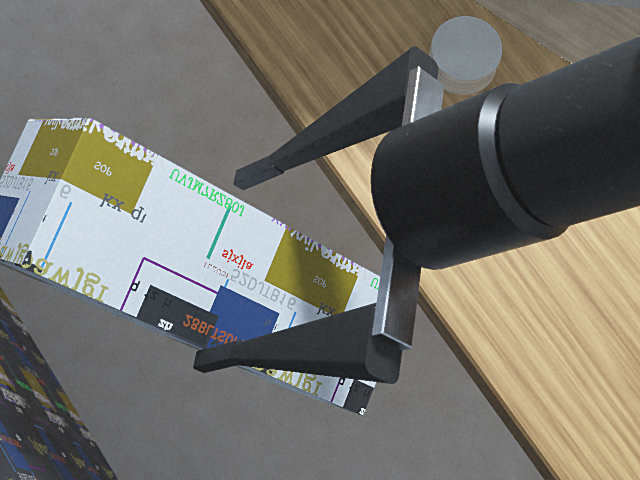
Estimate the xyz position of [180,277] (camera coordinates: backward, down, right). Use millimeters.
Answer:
(-466, 16, -61)

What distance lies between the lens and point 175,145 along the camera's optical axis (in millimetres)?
1459

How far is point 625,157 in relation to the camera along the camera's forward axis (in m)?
0.324

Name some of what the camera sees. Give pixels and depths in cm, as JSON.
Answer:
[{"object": "box", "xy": [169, 248], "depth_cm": 46.2}]

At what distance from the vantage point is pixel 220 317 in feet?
1.574

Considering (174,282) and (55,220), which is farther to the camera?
(174,282)

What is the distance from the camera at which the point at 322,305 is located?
0.512 metres

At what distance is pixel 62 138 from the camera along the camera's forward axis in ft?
1.472

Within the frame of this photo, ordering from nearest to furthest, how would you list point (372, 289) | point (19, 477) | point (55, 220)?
point (55, 220)
point (372, 289)
point (19, 477)

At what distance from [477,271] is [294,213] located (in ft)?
2.664

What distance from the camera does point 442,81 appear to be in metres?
0.657

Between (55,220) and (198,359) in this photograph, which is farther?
(198,359)

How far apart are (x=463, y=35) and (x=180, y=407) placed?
2.717ft

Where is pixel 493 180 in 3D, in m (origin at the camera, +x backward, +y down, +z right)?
(-0.355, -0.020, 0.058)

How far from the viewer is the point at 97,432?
4.426 ft

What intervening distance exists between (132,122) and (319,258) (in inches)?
39.70

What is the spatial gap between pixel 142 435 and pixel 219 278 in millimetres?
919

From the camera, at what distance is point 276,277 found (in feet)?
1.626
